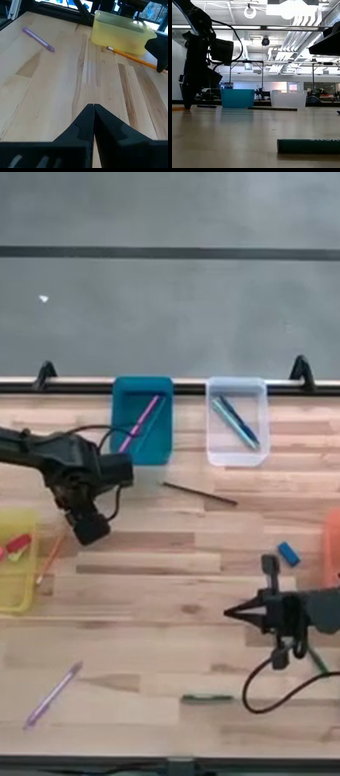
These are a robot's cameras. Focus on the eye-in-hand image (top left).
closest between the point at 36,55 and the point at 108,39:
the point at 36,55
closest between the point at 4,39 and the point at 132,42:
the point at 4,39
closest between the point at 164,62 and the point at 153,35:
the point at 164,62
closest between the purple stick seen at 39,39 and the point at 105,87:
the point at 105,87
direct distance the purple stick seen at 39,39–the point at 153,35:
310 millimetres
